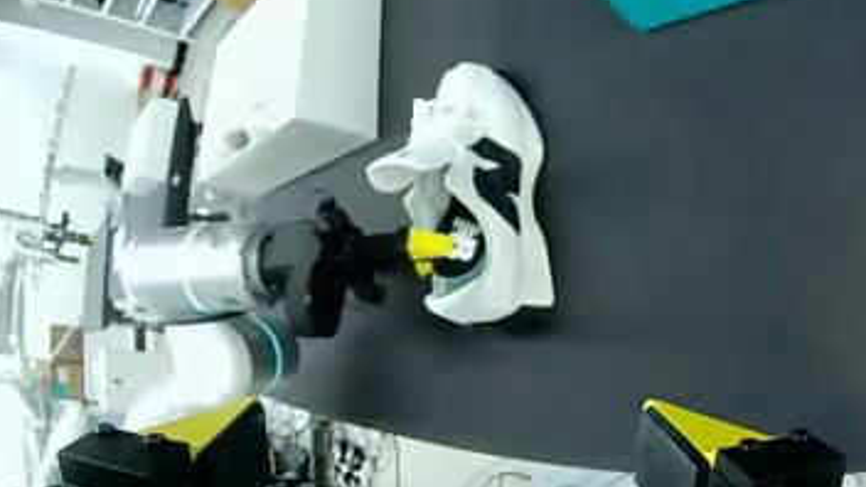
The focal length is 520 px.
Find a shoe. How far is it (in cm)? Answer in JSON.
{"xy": [466, 168], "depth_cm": 47.0}
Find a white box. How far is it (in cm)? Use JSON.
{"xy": [323, 28], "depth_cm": 69.2}
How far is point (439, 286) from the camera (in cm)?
49.5
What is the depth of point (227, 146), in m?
0.885
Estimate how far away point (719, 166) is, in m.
0.401
